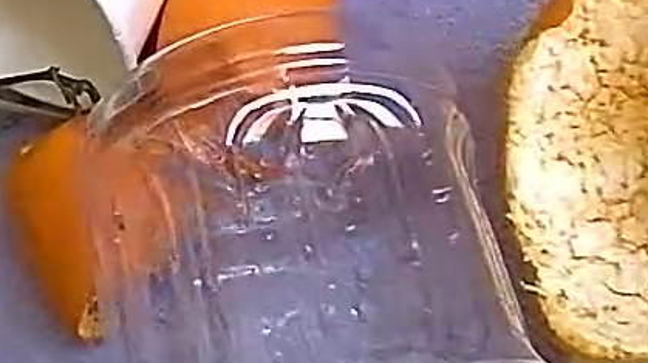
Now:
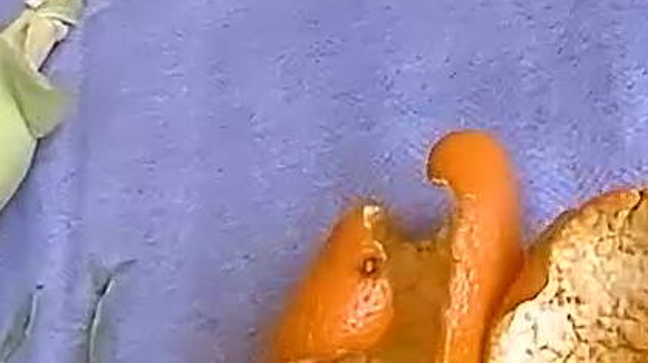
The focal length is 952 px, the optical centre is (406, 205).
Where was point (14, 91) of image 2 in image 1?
out of view
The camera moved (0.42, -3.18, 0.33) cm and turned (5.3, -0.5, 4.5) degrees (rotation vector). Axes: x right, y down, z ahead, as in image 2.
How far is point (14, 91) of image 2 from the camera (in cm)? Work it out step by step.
Same point in image 1: out of view, so can't triangulate
Depth ≈ 22.0 cm
